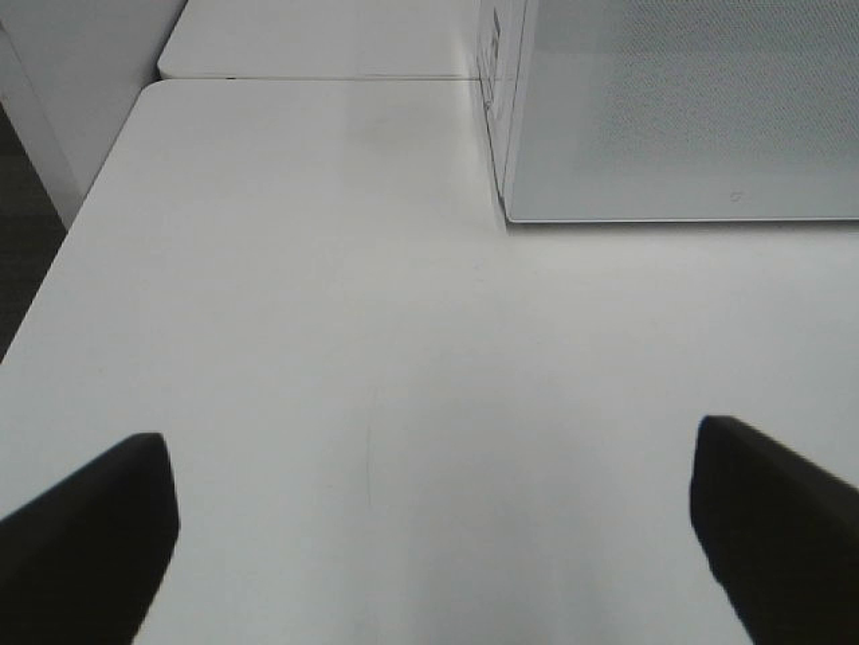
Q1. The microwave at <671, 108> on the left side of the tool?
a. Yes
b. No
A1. b

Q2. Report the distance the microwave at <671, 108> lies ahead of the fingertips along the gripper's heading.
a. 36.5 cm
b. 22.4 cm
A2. a

